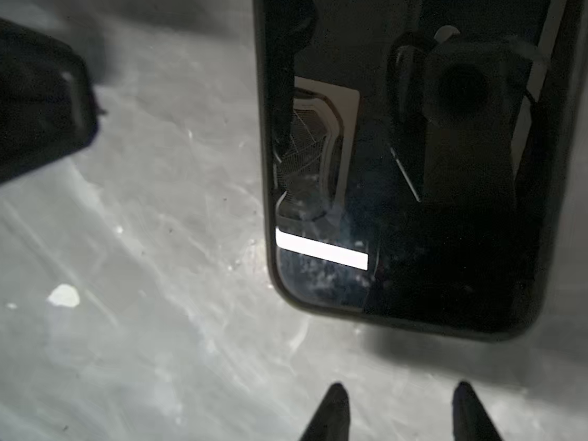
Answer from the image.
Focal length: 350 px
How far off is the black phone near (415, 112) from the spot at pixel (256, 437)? ~11.9 cm
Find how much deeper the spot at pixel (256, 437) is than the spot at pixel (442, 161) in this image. ~5.5 cm
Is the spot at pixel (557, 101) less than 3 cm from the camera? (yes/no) no
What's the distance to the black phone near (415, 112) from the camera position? ~8.3 cm
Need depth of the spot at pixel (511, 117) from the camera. ~7.3 cm
